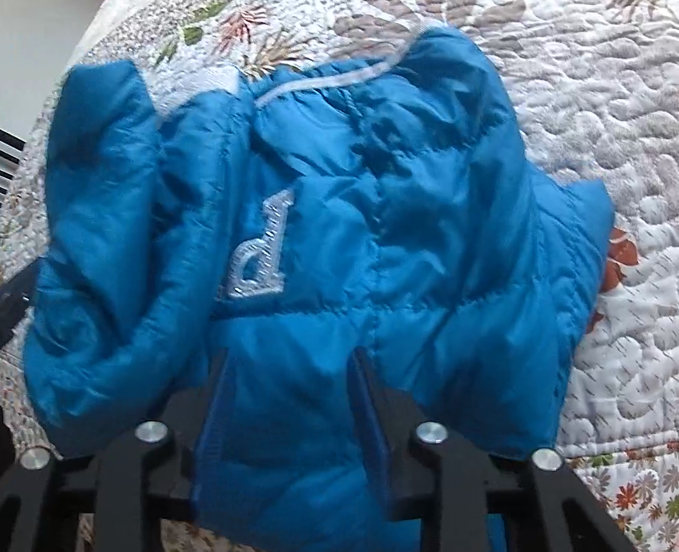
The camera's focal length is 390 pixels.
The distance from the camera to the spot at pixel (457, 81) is 157 millimetres.
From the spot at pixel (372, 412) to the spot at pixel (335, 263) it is 76 millimetres.
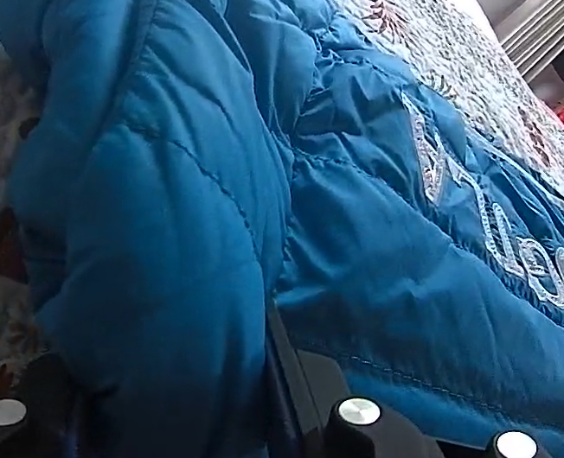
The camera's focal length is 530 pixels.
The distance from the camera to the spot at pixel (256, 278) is 109 millimetres.
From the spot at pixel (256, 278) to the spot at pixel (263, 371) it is 19 millimetres.
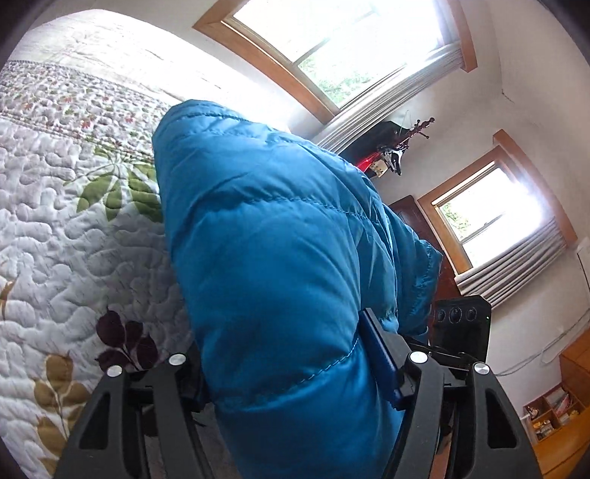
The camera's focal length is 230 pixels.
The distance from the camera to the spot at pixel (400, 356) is 76 millimetres.
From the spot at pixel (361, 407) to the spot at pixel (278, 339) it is 44 millimetres.
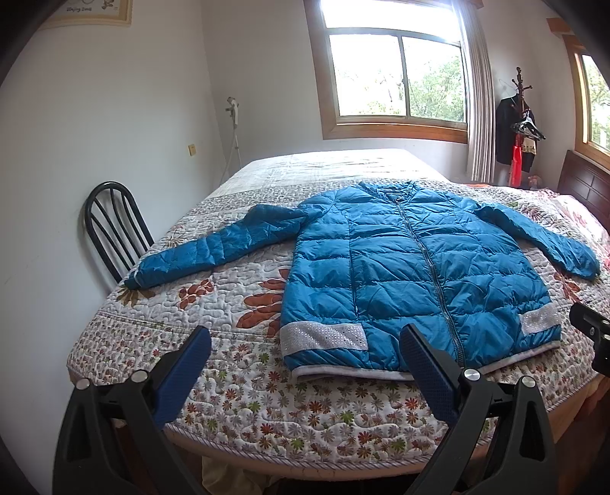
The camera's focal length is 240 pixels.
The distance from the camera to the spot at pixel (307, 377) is 234 millimetres.
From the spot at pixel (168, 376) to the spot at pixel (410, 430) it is 216 millimetres.
